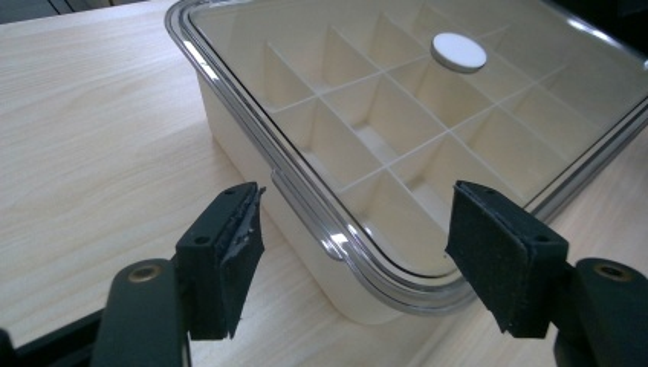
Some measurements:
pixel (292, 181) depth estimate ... 5.0 in
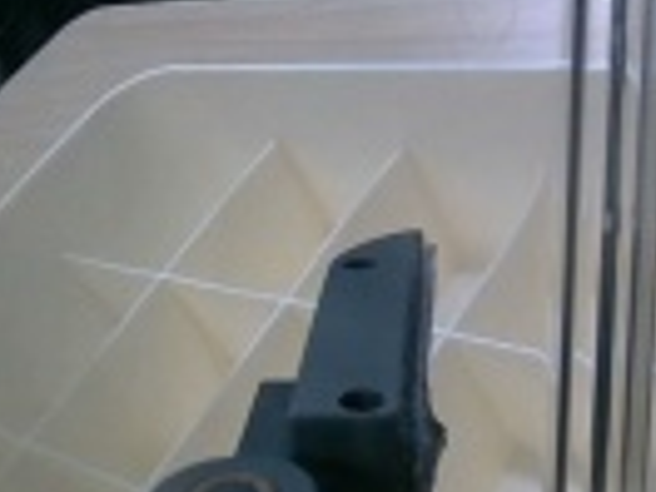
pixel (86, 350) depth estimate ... 7.9 in
